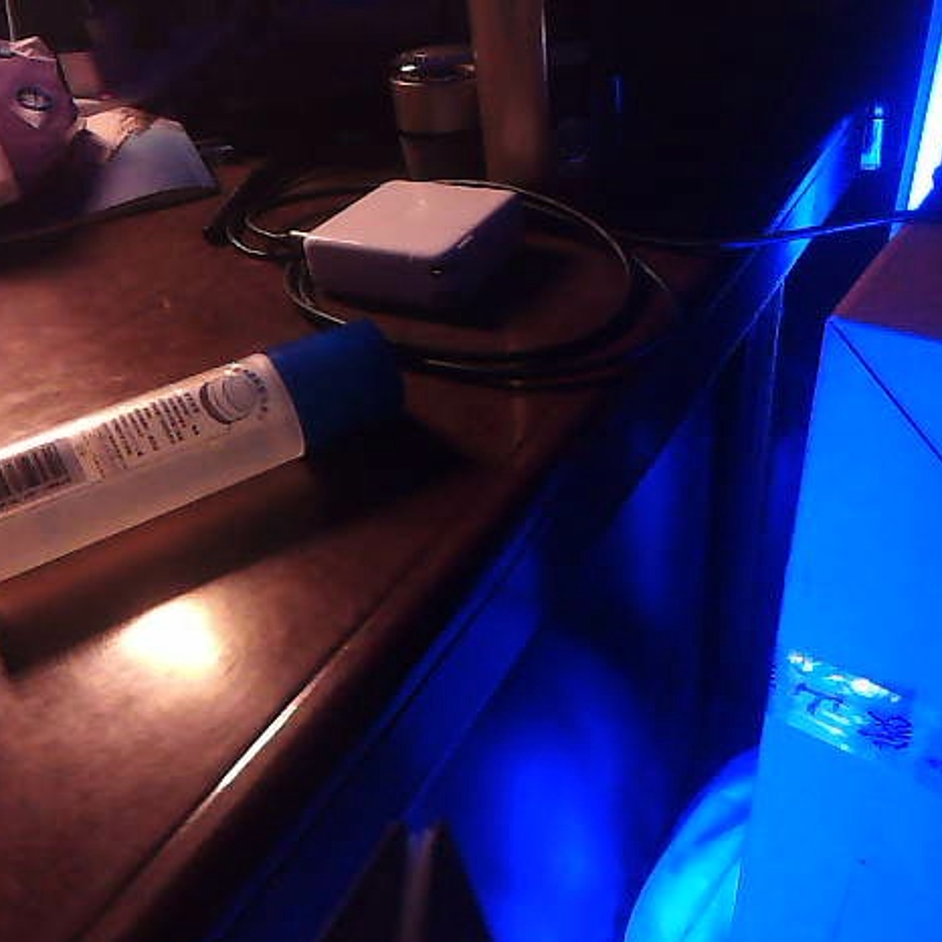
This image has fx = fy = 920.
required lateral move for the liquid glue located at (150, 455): left
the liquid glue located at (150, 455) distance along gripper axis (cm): 18.9
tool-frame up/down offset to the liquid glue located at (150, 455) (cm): down: 6.4
